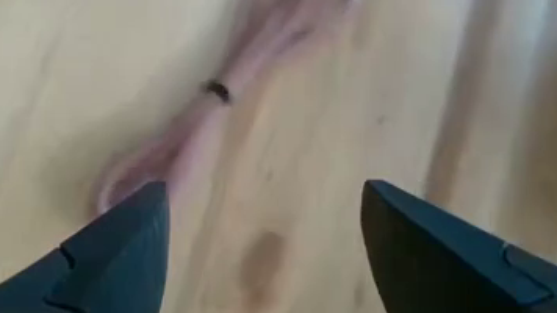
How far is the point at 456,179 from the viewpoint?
0.255 m

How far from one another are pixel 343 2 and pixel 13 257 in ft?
0.587

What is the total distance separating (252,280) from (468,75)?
5.75 inches

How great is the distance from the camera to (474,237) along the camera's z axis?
3.20 inches

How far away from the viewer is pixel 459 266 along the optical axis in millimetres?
74

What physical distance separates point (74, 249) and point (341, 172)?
0.172 m

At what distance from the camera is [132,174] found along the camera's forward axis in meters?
0.193

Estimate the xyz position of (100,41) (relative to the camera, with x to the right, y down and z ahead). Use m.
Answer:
(-0.073, -0.047, 0.199)

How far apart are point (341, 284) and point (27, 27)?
0.172 meters

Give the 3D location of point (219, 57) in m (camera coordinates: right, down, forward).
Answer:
(-0.026, -0.043, 0.215)

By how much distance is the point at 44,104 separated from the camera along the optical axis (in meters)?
0.191

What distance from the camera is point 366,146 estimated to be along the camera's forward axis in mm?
239

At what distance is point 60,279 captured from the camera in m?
0.063

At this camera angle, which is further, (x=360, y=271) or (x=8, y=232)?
(x=360, y=271)

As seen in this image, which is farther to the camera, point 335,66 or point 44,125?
point 335,66

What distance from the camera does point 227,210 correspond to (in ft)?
0.706

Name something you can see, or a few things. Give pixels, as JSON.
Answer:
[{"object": "pink cable", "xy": [218, 91]}]

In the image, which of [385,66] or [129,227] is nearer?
[129,227]
